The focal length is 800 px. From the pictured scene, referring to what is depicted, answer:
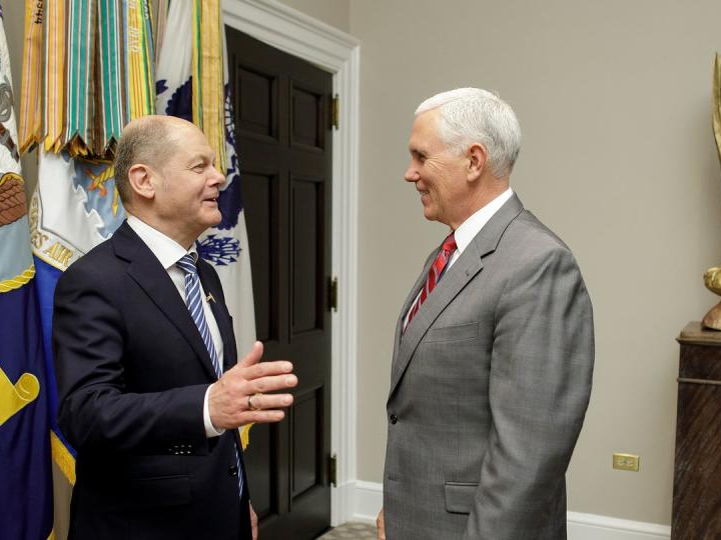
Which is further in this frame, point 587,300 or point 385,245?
point 385,245

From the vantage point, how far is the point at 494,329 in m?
1.42

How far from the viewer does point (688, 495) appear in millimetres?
2766

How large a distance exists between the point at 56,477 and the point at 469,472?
978mm

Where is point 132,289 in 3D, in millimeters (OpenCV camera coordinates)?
(-404, 35, 1426)

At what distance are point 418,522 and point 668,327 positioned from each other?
2060 mm

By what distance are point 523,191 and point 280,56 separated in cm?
117

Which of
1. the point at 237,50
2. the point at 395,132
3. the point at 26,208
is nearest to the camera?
the point at 26,208

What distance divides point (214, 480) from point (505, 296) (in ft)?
2.07

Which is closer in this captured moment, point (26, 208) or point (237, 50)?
point (26, 208)

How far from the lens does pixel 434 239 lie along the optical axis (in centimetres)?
363

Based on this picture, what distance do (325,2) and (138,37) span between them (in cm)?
167

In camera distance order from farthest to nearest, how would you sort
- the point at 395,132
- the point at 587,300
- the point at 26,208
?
1. the point at 395,132
2. the point at 26,208
3. the point at 587,300

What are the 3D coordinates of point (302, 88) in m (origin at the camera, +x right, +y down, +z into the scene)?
(-0.24, -0.77, 3.39)

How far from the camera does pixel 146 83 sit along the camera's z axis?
201 centimetres

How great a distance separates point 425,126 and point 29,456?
3.60 ft

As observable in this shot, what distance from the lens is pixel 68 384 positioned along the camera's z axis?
132 cm

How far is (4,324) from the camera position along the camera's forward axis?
1.71 metres

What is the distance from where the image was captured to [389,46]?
12.1 ft

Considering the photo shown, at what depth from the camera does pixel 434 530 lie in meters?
1.50

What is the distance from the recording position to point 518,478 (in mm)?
1339

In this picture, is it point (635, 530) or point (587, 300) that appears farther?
point (635, 530)

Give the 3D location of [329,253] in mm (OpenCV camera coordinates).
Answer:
(-140, -76, 3675)
